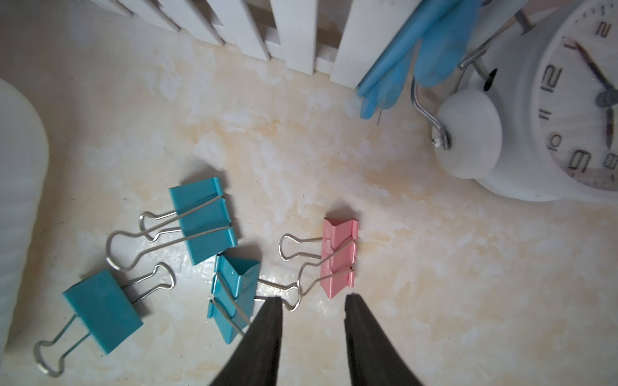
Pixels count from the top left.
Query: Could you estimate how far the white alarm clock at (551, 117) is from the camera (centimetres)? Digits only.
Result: 11.3
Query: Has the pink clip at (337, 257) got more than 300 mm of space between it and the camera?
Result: No
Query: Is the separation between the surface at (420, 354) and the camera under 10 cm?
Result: No
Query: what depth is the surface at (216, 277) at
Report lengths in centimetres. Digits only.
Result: 16.5
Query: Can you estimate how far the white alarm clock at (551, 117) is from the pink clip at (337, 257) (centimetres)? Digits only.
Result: 14.0
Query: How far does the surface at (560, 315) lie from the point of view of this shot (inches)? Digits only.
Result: 7.1
